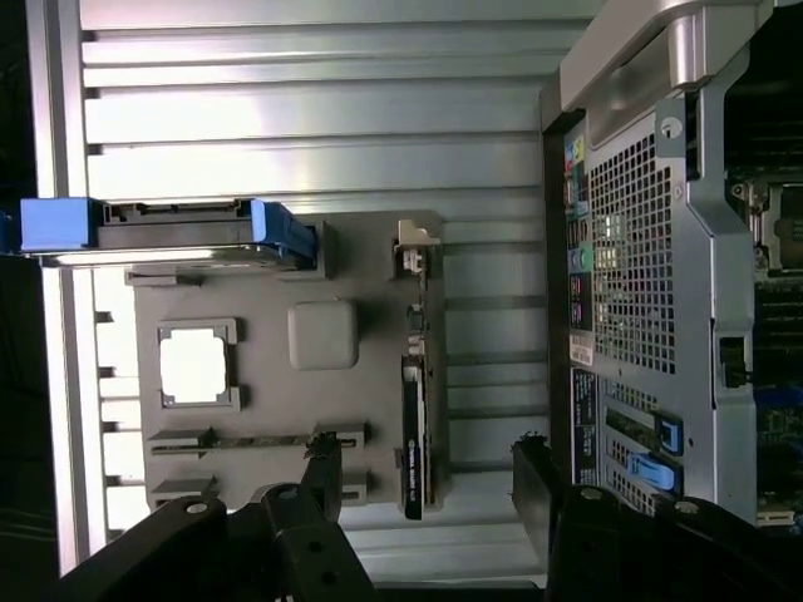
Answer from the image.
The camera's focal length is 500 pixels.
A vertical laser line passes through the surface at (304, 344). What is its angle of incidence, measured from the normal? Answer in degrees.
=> 3
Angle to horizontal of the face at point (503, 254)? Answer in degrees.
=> 0
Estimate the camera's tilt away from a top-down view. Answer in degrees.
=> 1
